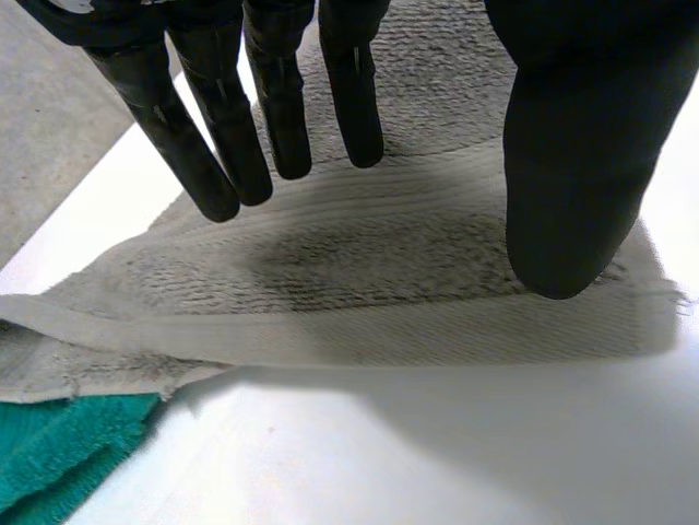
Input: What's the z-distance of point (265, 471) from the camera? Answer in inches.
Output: About 6.1 inches from the camera.
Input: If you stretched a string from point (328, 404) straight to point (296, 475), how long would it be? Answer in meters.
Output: 0.026 meters
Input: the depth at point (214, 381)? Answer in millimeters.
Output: The depth is 185 millimeters.
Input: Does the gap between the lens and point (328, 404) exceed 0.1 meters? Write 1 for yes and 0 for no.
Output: 1
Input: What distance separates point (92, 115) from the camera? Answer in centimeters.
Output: Roughly 56.9 centimeters from the viewpoint.
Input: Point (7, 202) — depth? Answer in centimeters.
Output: It's roughly 54.0 centimeters from the lens.
